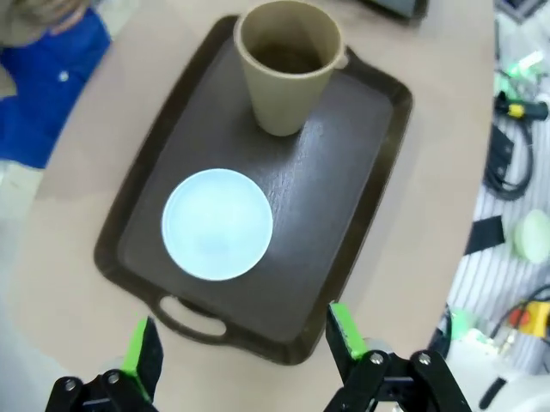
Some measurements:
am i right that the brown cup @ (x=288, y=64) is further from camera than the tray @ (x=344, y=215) No
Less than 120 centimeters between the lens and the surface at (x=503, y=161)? Yes
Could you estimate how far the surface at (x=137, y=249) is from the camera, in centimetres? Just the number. 36.3
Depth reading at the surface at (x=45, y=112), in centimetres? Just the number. 38.2
